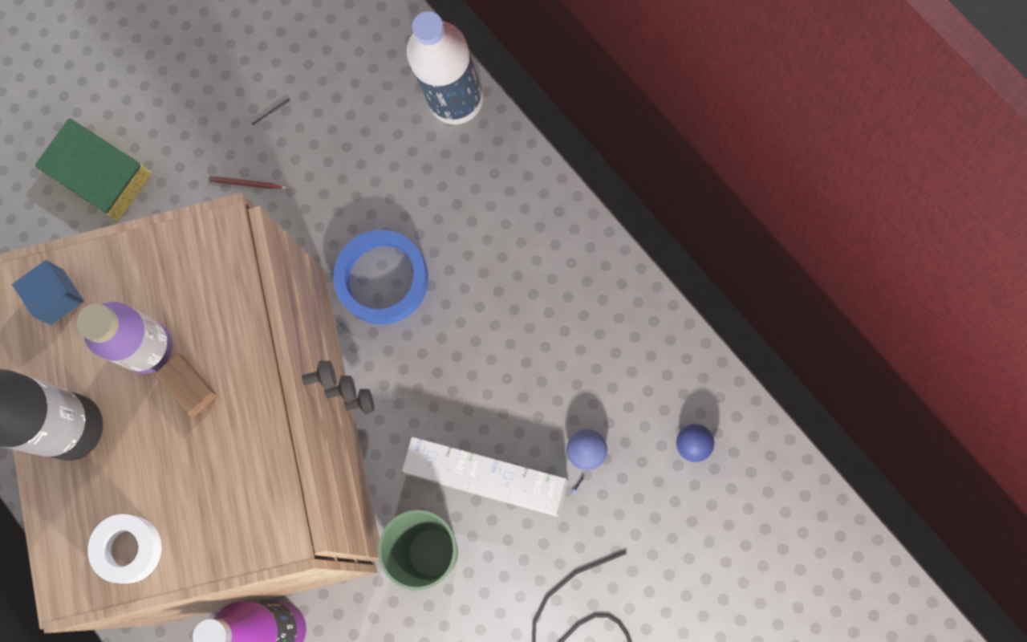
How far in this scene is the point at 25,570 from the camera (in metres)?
1.880

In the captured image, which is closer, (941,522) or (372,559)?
(372,559)

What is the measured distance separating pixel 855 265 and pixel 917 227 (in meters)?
0.231

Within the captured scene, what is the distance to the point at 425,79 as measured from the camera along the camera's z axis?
1404 millimetres

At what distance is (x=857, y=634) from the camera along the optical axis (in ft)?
4.531

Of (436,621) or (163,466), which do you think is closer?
(163,466)

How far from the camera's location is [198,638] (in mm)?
1214

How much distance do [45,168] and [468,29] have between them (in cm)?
87.5

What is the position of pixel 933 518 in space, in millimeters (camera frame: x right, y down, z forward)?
(593, 279, 1930)

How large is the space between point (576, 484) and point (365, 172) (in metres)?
0.419

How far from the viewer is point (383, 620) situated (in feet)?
4.692

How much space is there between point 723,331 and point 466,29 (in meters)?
0.643

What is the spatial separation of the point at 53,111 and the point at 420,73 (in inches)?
18.74

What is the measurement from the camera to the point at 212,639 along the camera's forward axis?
1.213 metres

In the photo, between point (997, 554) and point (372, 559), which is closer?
point (372, 559)

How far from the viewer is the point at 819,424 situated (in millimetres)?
2035

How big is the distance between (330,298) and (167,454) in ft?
1.141

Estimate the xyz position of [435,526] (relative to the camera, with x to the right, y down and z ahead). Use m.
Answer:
(-0.081, 0.212, 1.413)

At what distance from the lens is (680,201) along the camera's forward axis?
6.207ft

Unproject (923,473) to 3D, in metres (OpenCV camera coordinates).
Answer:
(0.537, 0.200, 1.788)

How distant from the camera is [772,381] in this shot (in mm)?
2054

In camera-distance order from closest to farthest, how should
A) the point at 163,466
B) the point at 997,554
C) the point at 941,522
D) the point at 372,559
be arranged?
the point at 163,466, the point at 372,559, the point at 997,554, the point at 941,522

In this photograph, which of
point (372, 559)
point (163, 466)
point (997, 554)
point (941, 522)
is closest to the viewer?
point (163, 466)
